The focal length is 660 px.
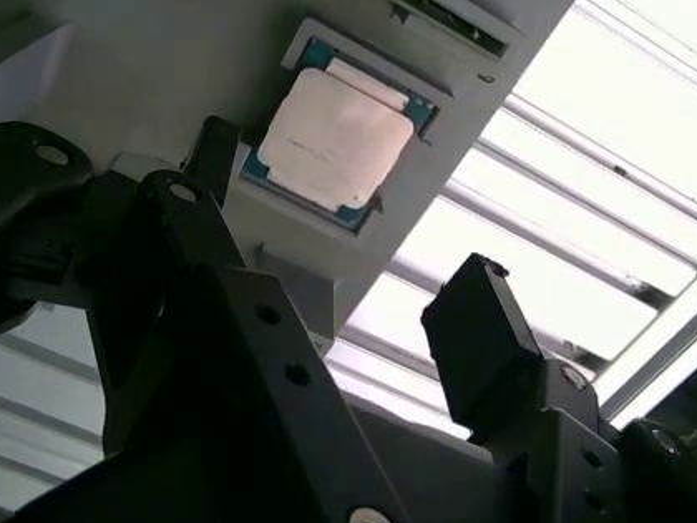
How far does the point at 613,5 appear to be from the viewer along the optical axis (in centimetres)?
22.1

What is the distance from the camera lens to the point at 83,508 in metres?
0.060

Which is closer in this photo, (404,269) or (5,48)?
(5,48)

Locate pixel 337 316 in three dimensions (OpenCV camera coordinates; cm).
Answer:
(-0.5, 2.3, 27.7)

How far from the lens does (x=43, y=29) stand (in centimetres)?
20.3

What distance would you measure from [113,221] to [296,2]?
13.4 cm

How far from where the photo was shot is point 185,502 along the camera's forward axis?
0.066 meters

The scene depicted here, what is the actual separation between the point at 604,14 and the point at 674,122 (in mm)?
51

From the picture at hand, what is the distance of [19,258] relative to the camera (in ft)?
0.295

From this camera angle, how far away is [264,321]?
3.37 inches

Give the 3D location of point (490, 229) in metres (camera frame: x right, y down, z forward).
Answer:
(0.056, -0.013, 0.265)

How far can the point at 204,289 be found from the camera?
8.6 cm

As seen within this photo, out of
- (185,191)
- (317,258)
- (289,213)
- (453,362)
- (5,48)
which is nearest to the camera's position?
(185,191)

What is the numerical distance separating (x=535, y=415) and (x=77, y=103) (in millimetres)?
190

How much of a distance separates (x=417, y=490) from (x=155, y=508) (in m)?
0.032

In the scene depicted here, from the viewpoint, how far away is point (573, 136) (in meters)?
0.246

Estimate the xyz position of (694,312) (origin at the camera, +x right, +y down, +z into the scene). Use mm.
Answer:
(147, 22, 288)

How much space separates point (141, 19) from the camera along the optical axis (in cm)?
21.1

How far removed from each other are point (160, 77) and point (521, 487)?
0.602 ft

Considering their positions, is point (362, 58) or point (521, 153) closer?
point (362, 58)

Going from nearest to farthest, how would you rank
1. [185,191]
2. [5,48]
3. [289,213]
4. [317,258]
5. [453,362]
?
[185,191] → [453,362] → [5,48] → [289,213] → [317,258]

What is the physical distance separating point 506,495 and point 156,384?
0.049 meters
